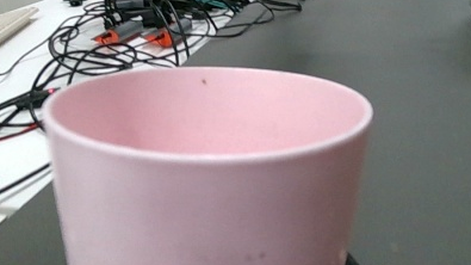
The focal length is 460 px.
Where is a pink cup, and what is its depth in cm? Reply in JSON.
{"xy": [206, 183], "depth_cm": 9.4}
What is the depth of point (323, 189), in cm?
10.6
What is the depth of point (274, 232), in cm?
10.2
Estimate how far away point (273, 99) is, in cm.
16.7
